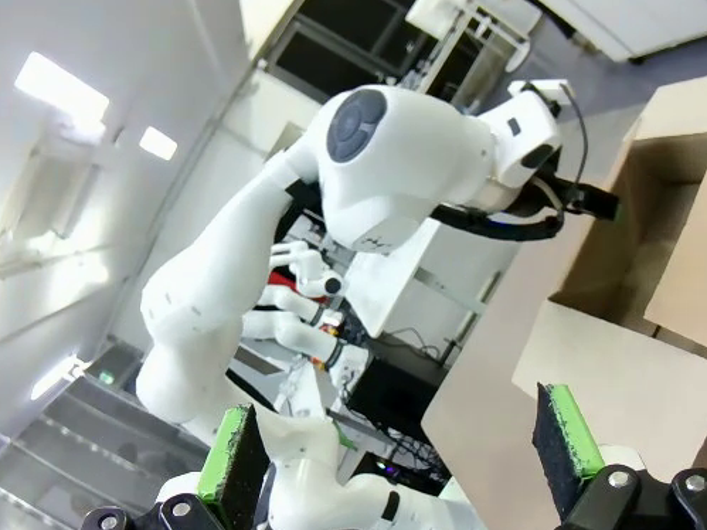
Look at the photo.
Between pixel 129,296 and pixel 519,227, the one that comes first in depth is pixel 519,227.
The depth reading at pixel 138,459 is 3.89 metres.
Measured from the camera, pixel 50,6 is 1.93 metres away.
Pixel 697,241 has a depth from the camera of 0.41 metres.
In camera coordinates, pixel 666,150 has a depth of 0.59 metres.
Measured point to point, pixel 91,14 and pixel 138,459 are 3.38 metres apart.
